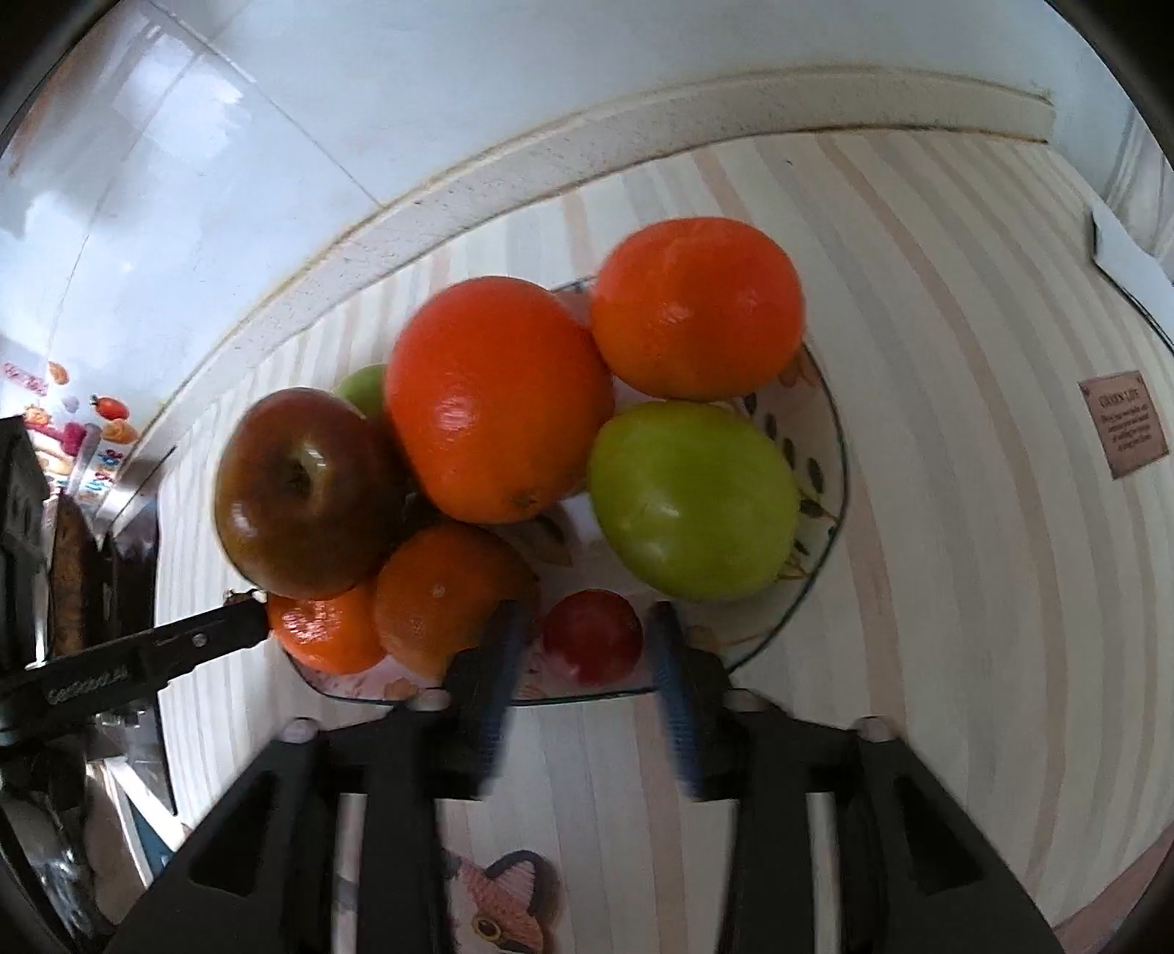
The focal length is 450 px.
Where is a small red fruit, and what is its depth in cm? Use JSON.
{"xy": [593, 635], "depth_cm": 10.8}
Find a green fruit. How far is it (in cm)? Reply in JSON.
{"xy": [690, 500], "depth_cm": 10.5}
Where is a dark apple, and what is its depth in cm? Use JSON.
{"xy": [305, 492], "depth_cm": 10.3}
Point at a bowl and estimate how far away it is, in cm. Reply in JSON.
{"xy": [826, 544], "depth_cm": 11.7}
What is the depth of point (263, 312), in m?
0.278
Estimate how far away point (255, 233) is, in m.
0.216
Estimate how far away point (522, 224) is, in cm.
24.0
